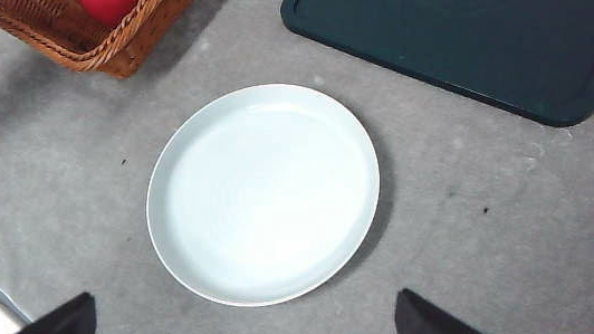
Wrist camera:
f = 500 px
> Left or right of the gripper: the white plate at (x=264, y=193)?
Right, judging by the image.
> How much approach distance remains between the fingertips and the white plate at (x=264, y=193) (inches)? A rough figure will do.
Looks like 10in.
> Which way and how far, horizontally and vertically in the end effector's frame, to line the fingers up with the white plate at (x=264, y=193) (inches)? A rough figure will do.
It's 1in right and 3in down.
